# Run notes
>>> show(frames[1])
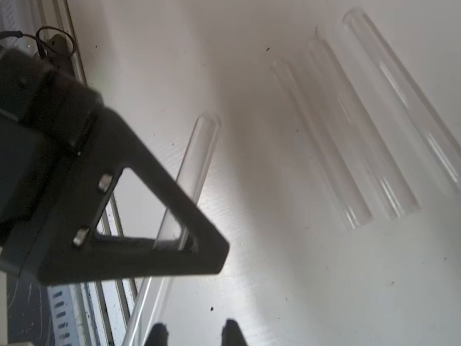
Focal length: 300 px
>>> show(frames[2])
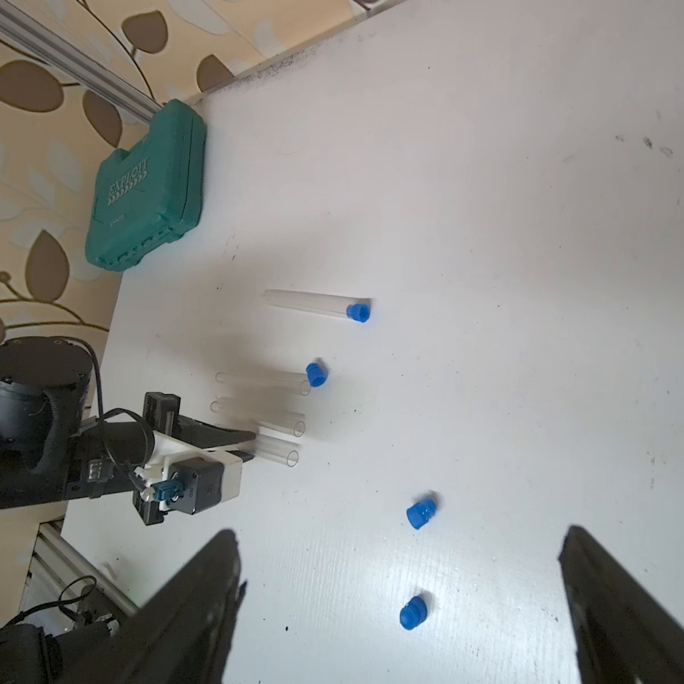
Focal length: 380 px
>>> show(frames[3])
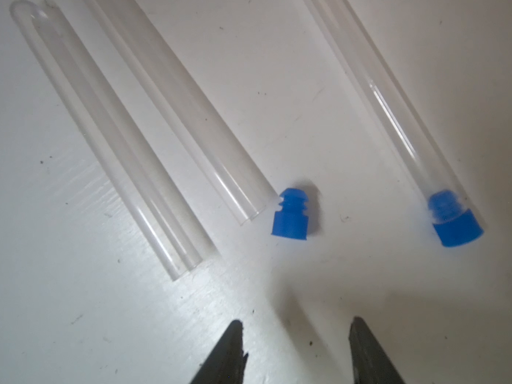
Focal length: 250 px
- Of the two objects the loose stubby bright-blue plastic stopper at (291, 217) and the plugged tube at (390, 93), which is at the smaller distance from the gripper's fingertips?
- the loose stubby bright-blue plastic stopper
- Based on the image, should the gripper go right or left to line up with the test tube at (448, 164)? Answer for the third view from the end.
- right
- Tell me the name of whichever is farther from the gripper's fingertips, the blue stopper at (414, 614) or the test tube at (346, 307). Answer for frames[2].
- the test tube
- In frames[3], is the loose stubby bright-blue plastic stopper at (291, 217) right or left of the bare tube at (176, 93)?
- right
